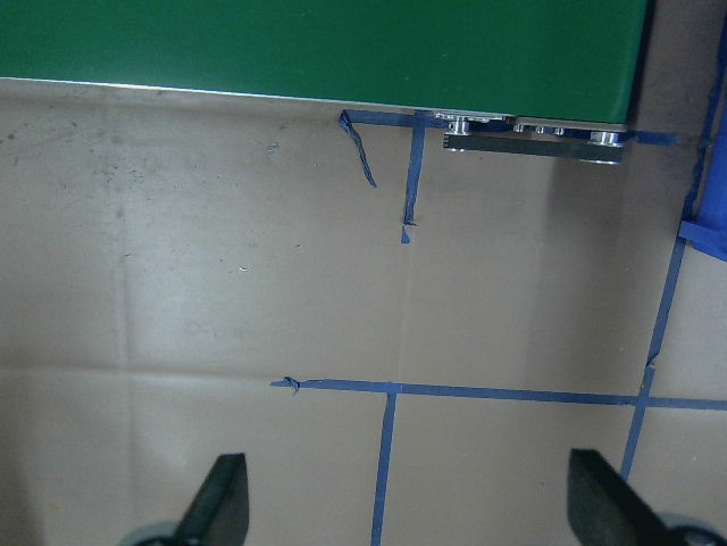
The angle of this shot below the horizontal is 74 deg.
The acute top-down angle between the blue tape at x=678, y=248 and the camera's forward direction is 7 deg.
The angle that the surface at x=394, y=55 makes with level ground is 2 deg.
